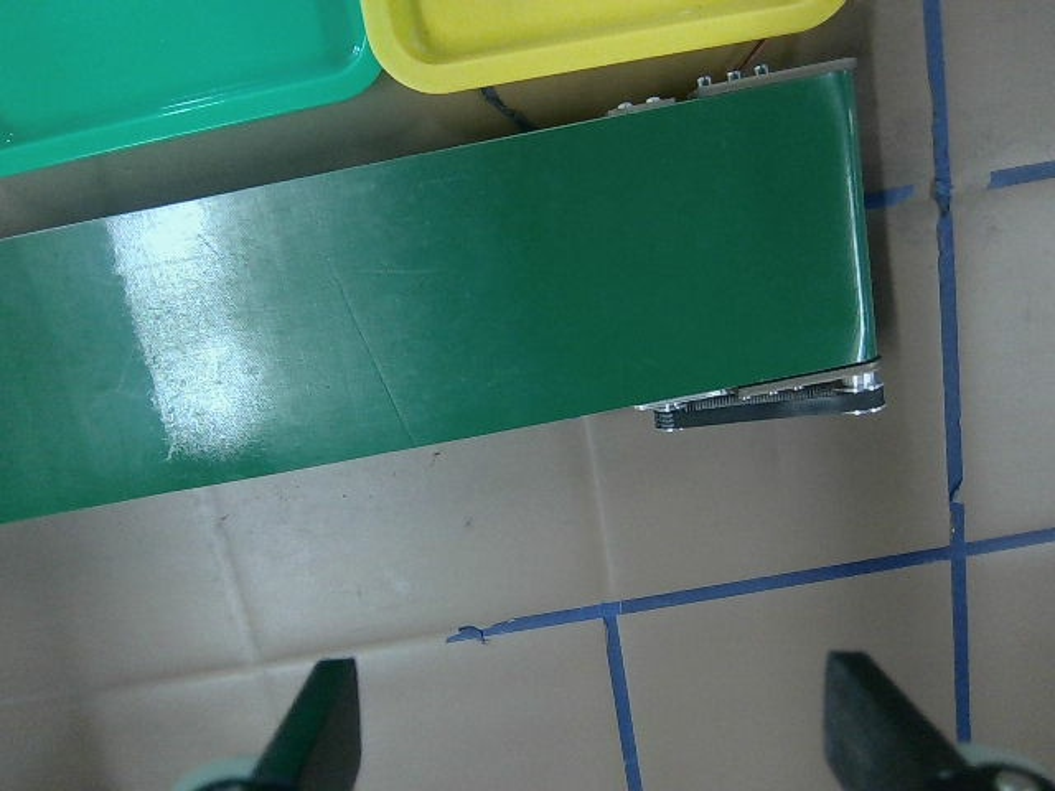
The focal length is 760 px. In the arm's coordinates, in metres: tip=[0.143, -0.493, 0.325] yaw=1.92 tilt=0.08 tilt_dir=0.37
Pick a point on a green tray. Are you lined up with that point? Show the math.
Green tray: at (101, 74)
Spot straight below the gripper: (553, 420)
Offset right in the image ≈ -0.255 m
Offset up in the image ≈ 0.194 m
Image right, in the arm's axes = (cos(yaw), sin(yaw)) = (cos(1.92), sin(1.92)) = (-0.342, 0.940)
Image up, in the arm's axes = (-sin(yaw), cos(yaw)) = (-0.940, -0.342)
Move = offset right × image right + offset up × image up = -0.255 × (-0.342, 0.940) + 0.194 × (-0.940, -0.342) = (-0.095, -0.306) m
Target = tip + move = (0.143, -0.493) + (-0.095, -0.306) = (0.048, -0.799) m
Length of the move = √((-0.095)² + (-0.306)²) = 0.320 m
Lined up (within 0.02 m)? 0.320 ≥ 0.02, so no
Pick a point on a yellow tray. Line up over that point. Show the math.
Yellow tray: at (437, 45)
Spot straight below the gripper: (553, 420)
Offset right in the image ≈ -0.062 m
Offset up in the image ≈ 0.207 m
Image right, in the arm's axes = (cos(yaw), sin(yaw)) = (cos(1.92), sin(1.92)) = (-0.342, 0.940)
Image up, in the arm's axes = (-sin(yaw), cos(yaw)) = (-0.940, -0.342)
Move = offset right × image right + offset up × image up = -0.062 × (-0.342, 0.940) + 0.207 × (-0.940, -0.342) = (-0.173, -0.129) m
Target = tip + move = (0.143, -0.493) + (-0.173, -0.129) = (-0.030, -0.622) m
Length of the move = √((-0.173)² + (-0.129)²) = 0.216 m
Lined up to begin with (within 0.02 m)? 0.216 ≥ 0.02, so no
